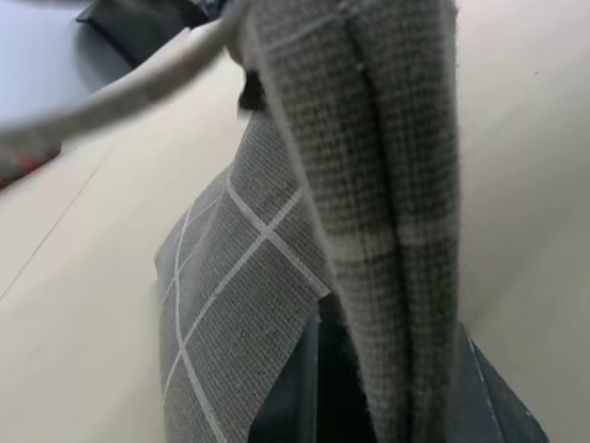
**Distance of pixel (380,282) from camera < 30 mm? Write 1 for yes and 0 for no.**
0

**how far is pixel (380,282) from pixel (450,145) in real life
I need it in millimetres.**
Approximately 16 mm.

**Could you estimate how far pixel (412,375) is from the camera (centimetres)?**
Depth: 5.9 cm.

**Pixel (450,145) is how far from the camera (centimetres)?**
Looks like 5.9 cm.

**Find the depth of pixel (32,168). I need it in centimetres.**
I'd say 54.4 cm.

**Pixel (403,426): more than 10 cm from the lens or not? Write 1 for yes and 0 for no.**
0

